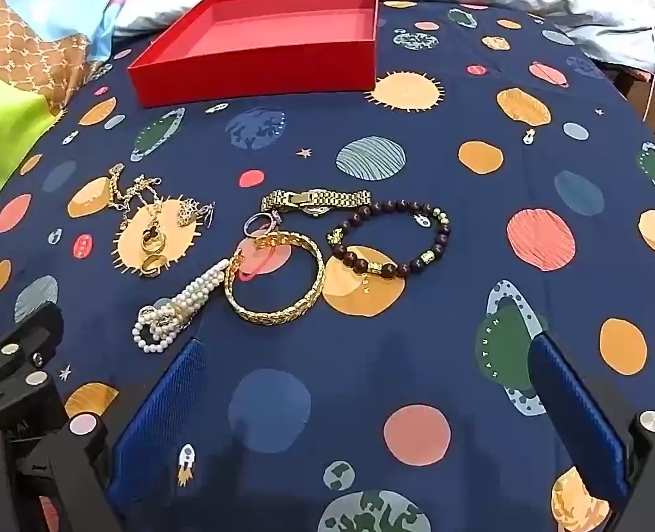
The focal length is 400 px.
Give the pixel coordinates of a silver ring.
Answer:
(257, 222)

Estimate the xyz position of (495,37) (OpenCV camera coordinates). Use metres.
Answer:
(0.198, -0.273, 0.391)

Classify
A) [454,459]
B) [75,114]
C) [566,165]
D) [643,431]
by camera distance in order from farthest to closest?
[75,114] > [566,165] > [454,459] > [643,431]

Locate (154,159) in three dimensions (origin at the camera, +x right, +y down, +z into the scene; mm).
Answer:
(-148, -86, 306)

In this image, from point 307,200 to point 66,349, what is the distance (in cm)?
18.6

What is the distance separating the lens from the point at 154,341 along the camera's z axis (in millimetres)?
208

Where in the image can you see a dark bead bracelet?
(392,240)

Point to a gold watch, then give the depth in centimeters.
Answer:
(314,201), 25.2 centimeters

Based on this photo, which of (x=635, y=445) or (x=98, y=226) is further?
(x=98, y=226)

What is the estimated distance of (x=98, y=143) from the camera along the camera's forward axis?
0.34 meters

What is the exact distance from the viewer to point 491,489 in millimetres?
149

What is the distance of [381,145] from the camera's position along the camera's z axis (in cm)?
28.5

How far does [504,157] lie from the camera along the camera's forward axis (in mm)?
265

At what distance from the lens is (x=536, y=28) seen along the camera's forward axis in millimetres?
416

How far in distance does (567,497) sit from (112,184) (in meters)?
0.37

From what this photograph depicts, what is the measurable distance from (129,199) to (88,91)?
0.28 m

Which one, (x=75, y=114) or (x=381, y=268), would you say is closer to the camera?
(x=381, y=268)

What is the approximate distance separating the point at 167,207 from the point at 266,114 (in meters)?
0.12

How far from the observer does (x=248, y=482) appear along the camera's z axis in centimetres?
16.4

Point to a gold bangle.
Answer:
(272, 279)

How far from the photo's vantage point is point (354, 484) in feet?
0.53

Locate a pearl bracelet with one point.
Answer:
[175, 311]

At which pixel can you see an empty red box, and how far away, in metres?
(263,66), 0.312 metres
